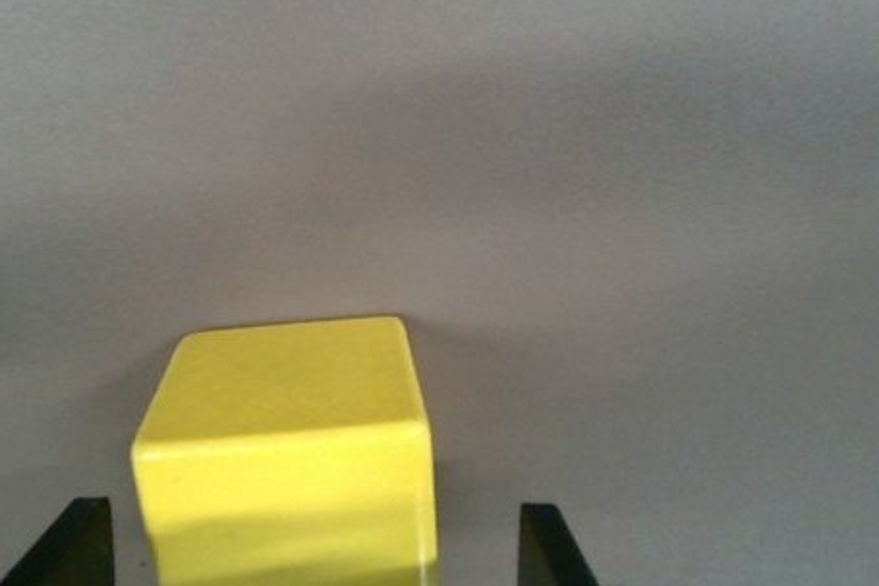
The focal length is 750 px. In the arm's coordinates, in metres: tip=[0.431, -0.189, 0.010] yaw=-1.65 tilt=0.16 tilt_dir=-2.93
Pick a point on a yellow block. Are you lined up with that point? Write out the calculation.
Yellow block: at (292, 494)
Going straight down, the gripper lands at: (322, 526)
Gap right in the picture ≈ -0.004 m
Gap up in the picture ≈ 0.027 m
Picture right, in the arm's axes = (cos(yaw), sin(yaw)) = (cos(-1.65), sin(-1.65)) = (-0.079, -0.997)
Picture up, in the arm's axes = (-sin(yaw), cos(yaw)) = (0.997, -0.079)
Move = gap right * picture right + gap up * picture up = -0.004 * (-0.079, -0.997) + 0.027 * (0.997, -0.079) = (0.027, 0.002) m
Goal = tip + move = (0.431, -0.189) + (0.027, 0.002) = (0.458, -0.187) m
Distance to move = sqrt(0.027^2 + 0.002^2) = 0.027 m
Lined up (within 0.02 m)? 0.027 >= 0.02, so no
